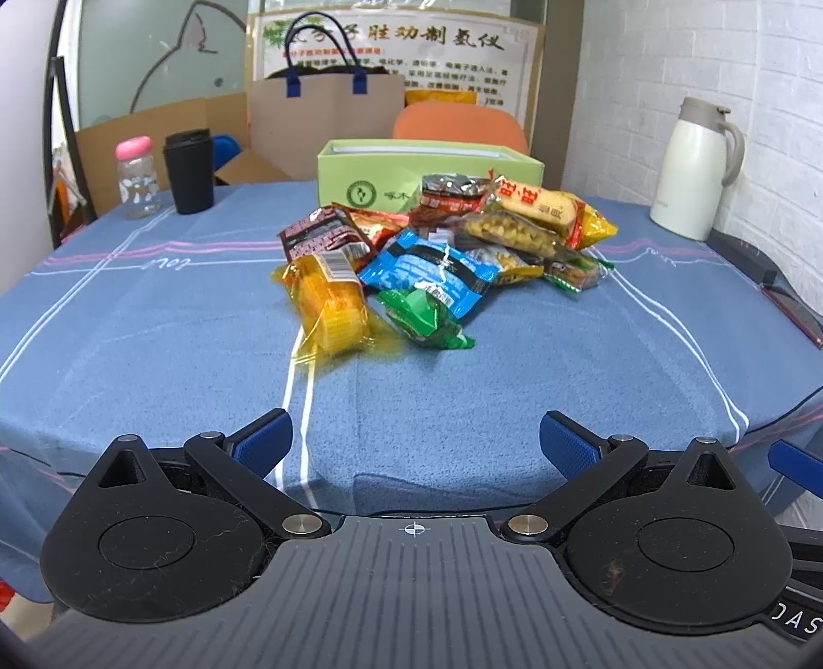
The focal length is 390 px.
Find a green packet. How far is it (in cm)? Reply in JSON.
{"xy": [424, 319], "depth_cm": 24.9}
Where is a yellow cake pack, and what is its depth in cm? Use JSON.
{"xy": [329, 304], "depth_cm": 24.7}
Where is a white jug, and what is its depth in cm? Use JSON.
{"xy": [691, 173], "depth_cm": 51.2}
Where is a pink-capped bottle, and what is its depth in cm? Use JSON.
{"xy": [137, 178], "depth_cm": 46.3}
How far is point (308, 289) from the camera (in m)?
0.263
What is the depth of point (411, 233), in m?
0.350
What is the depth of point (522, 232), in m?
0.340
